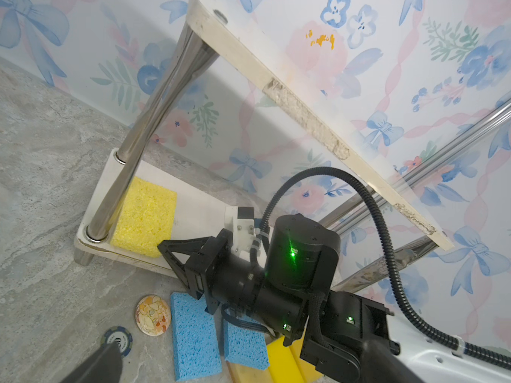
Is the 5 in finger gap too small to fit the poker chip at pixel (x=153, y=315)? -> No.
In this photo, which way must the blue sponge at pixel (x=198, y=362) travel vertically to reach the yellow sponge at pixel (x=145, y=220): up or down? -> Up.
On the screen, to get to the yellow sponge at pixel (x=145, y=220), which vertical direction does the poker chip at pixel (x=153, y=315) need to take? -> Up.
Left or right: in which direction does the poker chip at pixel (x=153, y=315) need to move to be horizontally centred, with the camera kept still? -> Right.
